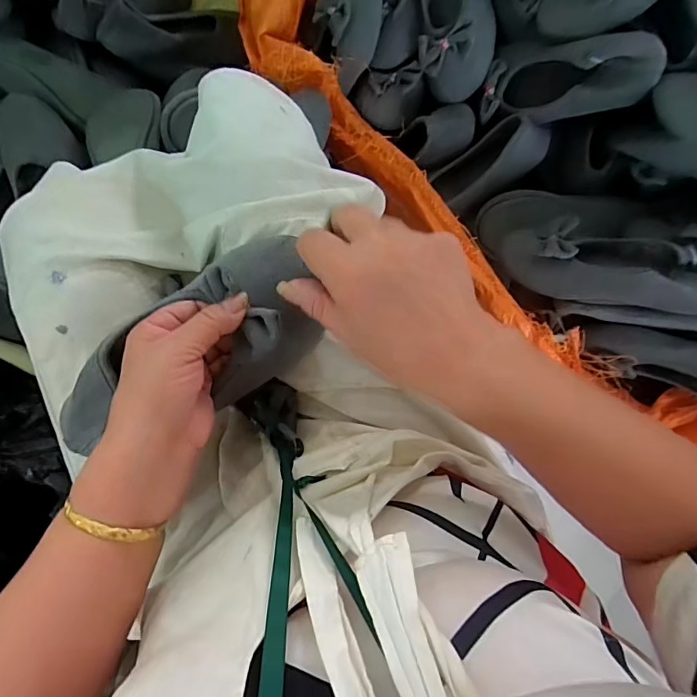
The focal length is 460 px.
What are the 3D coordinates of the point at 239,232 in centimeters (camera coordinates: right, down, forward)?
(-8.7, -9.2, 36.4)

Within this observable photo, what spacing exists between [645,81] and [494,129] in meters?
0.168

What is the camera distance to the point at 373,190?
1.381 feet

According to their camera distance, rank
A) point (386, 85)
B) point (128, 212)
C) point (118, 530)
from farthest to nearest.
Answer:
point (386, 85)
point (128, 212)
point (118, 530)

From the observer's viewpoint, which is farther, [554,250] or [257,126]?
[554,250]

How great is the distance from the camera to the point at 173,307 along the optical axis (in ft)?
1.042

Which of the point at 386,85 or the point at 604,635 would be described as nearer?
the point at 604,635

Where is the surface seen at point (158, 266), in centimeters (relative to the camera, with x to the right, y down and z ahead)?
(-15.9, -6.9, 38.3)

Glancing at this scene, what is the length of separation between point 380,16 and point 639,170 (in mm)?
376

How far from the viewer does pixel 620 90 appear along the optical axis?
50.6 cm

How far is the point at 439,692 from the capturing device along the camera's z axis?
157 millimetres

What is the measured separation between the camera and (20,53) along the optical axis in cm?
61.0

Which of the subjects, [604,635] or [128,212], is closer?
[604,635]

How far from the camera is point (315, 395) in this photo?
0.388 meters

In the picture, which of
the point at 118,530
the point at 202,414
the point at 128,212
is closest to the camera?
the point at 118,530

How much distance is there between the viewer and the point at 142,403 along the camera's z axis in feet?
0.878

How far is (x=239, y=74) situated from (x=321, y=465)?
0.330 metres

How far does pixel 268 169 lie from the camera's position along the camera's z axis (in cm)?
36.4

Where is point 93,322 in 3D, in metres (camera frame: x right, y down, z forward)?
(-0.204, -0.020, 0.366)

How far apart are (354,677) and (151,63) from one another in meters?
0.788

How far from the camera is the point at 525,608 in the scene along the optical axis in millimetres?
203

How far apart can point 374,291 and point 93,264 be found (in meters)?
0.254

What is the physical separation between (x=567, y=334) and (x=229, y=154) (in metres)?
0.400
